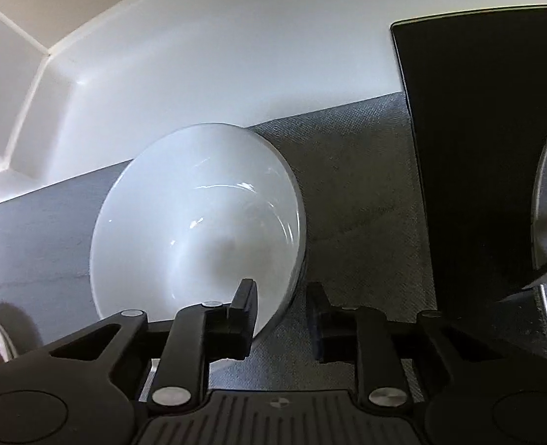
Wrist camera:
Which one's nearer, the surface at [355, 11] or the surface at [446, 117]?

the surface at [446, 117]

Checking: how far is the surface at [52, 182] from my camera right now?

about 33.9 centimetres

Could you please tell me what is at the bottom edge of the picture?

A black robotic gripper

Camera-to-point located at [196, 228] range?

about 17.1 centimetres

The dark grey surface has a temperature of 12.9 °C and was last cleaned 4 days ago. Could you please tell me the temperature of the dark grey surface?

12.9 °C

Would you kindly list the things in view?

There is a round white container, a black gripper, a dark grey surface, a white tray-like structure, a black object on the right, and parts of other objects at the left and right edges.

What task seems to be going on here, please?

The gripper seems to be reaching for or handling a round white container.

